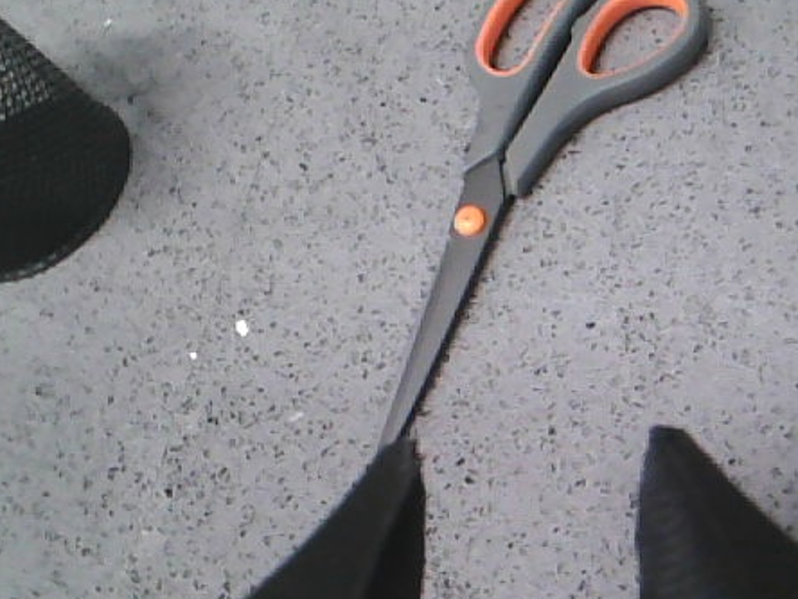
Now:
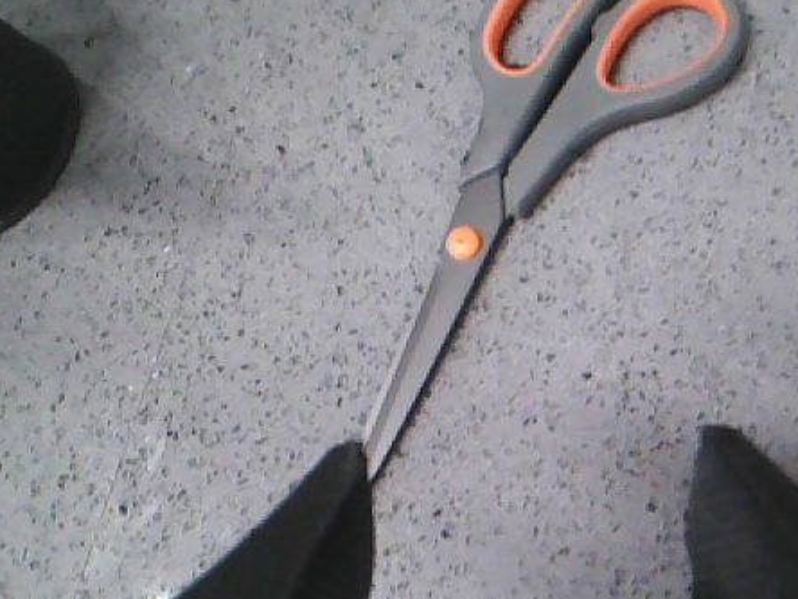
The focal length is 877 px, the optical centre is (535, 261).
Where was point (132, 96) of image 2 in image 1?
[169, 138]
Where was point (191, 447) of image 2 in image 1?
[230, 429]
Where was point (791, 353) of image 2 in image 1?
[775, 283]
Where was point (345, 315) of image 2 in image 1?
[367, 299]
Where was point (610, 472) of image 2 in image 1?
[617, 407]
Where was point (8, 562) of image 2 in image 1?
[61, 552]
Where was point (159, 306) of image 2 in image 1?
[198, 310]
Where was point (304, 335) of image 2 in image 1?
[331, 320]
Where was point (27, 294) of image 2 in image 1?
[79, 313]
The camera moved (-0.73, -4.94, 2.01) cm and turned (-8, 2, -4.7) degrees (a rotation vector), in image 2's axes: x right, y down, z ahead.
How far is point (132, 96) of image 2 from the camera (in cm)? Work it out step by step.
Same point in image 1: (169, 138)
Lens distortion: small
Without the rotation = (169, 138) rotated by (8, -2, 4.7) degrees = (137, -26)
Shift in y = -26 - 96 = -122 px
Pixels from centre = -26 - 261 = -287 px
Depth = (focal length * move down - pixels from centre * move ahead) / shift = (877 * (-4.94) - (-287) * 2.01) / (-122) = (-4332.38 - (-576.87)) / (-122) = -3755.51 / (-122) = 30.8 cm
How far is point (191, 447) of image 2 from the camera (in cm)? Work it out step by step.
Same point in image 1: (230, 429)
Lens distortion: small
Without the rotation = (230, 429) rotated by (8, -2, 4.7) degrees = (192, 279)
Shift in y = 279 - 447 = -168 px
Pixels from centre = 279 - 261 = 18 px
Depth = (focal length * move down - pixels from centre * move ahead) / shift = (877 * (-4.94) - 18 * 2.01) / (-168) = (-4332.38 - 36.18) / (-168) = -4368.56 / (-168) = 26.0 cm
